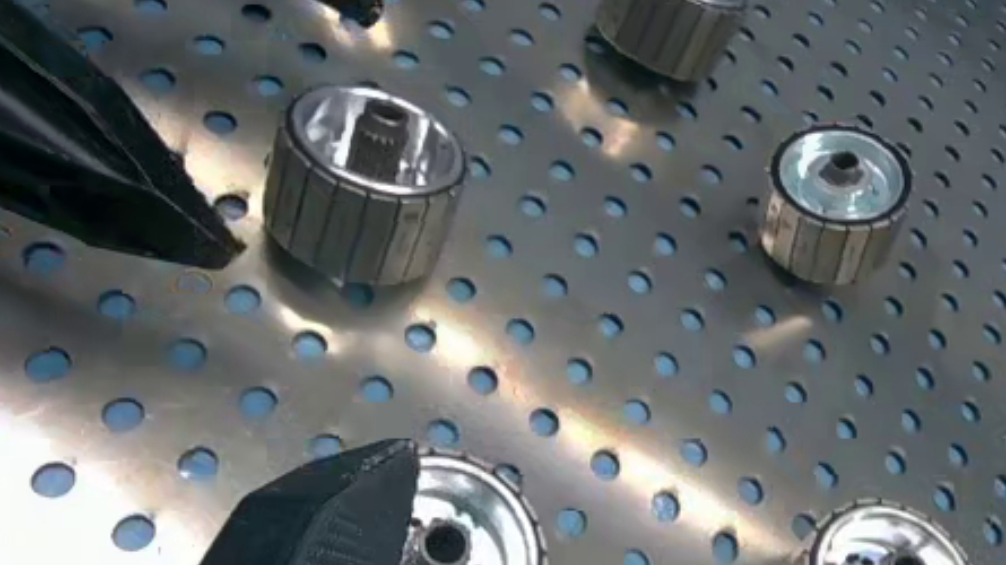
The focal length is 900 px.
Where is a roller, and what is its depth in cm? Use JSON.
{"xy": [365, 181], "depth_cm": 17.3}
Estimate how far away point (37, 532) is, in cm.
15.0
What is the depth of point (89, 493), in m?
0.156
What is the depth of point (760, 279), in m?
0.252
